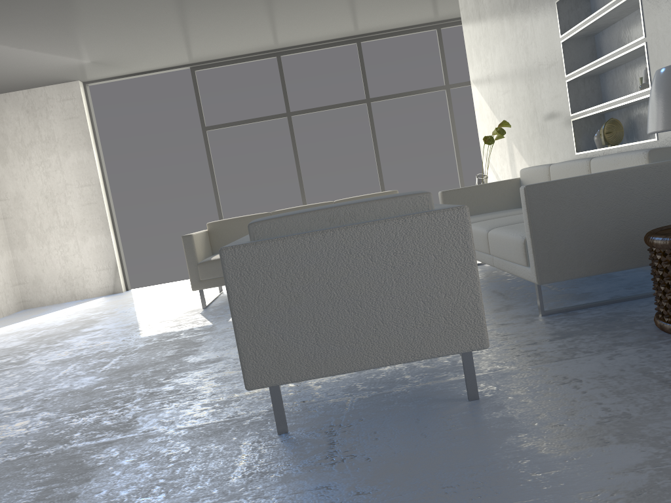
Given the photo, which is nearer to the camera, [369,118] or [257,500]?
[257,500]

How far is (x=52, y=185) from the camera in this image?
6.77m

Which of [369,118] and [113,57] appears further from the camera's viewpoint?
[369,118]

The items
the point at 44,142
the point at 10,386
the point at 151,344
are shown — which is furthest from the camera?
the point at 44,142

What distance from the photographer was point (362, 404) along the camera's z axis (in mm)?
1906

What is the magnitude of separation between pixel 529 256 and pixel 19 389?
2579mm

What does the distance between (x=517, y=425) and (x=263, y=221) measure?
3.03 feet

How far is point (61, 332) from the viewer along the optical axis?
4613 mm

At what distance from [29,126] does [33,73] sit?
816 millimetres

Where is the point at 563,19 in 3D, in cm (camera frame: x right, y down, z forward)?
(147, -149, 373)

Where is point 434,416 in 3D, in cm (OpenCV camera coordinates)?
(29, 48, 171)

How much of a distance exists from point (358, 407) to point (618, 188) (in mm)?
1515

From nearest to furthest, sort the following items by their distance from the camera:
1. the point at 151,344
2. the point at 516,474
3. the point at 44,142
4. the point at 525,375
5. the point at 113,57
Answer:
the point at 516,474
the point at 525,375
the point at 151,344
the point at 113,57
the point at 44,142

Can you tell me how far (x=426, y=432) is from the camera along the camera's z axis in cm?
161

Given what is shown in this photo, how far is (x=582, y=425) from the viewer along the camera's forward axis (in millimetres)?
1490

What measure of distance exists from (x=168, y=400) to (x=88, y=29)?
4072 millimetres

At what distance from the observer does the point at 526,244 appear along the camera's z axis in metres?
2.60

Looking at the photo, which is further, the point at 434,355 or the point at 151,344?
the point at 151,344

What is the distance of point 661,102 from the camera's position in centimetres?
198

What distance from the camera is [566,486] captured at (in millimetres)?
1226

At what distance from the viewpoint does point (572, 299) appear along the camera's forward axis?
2811mm

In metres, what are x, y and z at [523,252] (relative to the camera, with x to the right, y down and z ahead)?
(0.85, 0.00, 2.62)

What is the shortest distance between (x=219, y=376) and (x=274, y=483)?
3.71 ft
